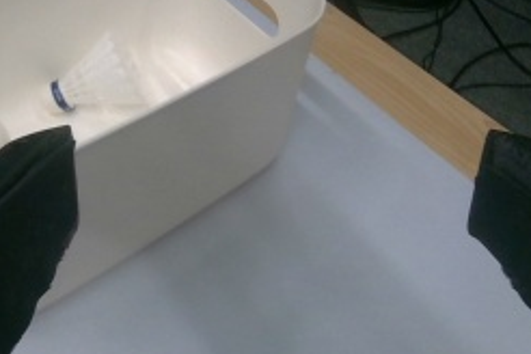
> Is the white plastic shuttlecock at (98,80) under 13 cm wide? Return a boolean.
True
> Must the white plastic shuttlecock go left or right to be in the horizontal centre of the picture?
Right
